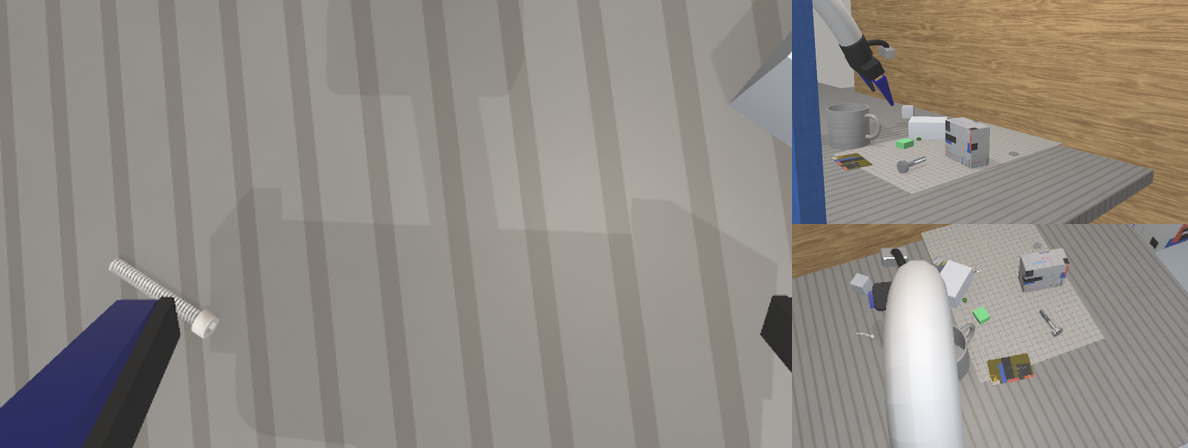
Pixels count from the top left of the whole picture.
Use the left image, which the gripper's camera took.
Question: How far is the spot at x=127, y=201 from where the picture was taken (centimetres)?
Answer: about 20.6 cm

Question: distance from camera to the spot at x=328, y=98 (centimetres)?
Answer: about 19.5 cm

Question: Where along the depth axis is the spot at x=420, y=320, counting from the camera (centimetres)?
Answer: about 18.6 cm

